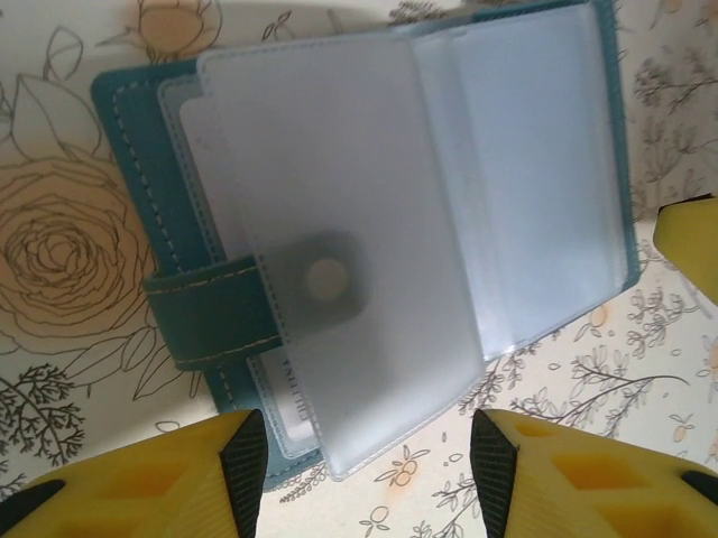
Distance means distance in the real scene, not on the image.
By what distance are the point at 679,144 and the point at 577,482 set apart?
16.6cm

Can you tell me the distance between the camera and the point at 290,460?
4.51 inches

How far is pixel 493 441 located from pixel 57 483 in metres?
0.07

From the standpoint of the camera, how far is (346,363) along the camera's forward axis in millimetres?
103

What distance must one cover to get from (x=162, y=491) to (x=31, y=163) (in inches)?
2.73

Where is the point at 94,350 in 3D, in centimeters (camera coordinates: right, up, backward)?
(-6.0, -1.8, -9.6)

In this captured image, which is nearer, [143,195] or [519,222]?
[143,195]

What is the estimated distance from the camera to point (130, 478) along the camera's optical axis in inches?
2.71

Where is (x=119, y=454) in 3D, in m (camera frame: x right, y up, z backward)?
(-0.040, -0.030, -0.071)

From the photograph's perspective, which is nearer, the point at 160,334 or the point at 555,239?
the point at 160,334

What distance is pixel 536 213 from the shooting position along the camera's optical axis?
0.13 m

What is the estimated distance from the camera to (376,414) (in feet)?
0.36

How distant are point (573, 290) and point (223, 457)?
0.399 ft

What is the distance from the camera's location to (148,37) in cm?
9.3

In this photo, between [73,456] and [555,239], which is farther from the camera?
[555,239]

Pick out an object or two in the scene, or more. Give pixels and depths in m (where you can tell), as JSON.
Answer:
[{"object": "teal strap", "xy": [213, 308], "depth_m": 0.090}, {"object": "frosted plastic sleeve", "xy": [337, 223]}]

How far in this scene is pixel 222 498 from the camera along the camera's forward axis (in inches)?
2.70

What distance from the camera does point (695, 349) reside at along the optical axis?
0.654 feet
